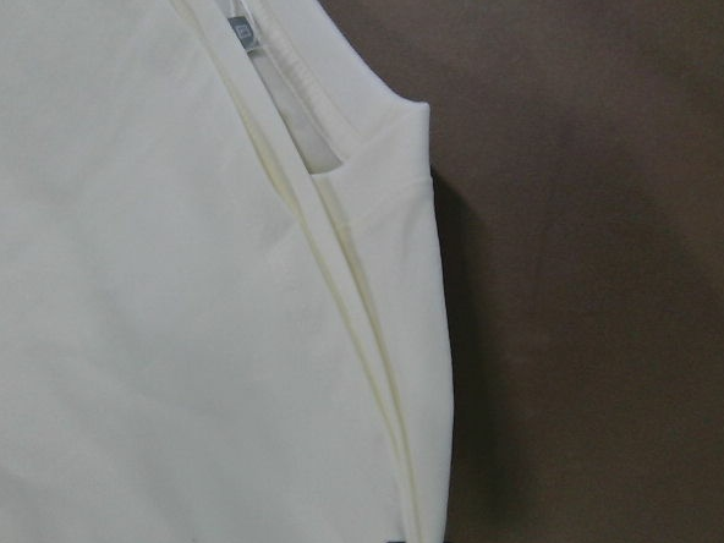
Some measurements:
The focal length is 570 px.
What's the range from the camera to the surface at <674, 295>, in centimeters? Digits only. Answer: 17.5
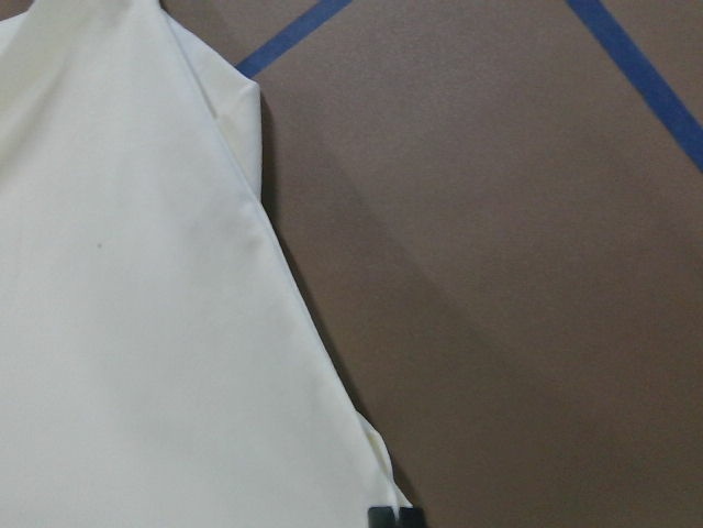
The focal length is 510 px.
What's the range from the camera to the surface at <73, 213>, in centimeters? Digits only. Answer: 24.8
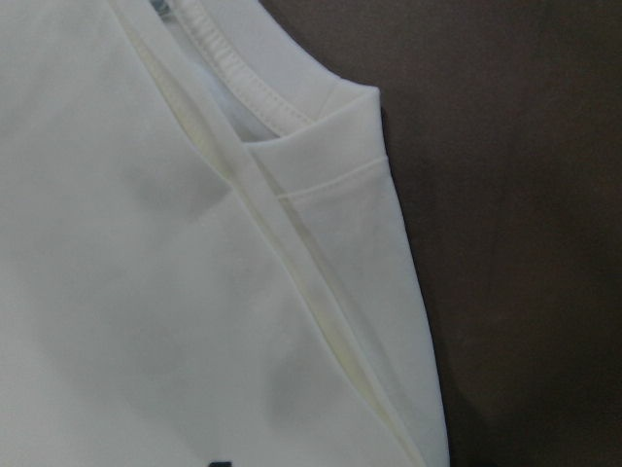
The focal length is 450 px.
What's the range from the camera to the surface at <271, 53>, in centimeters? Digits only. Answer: 15.9
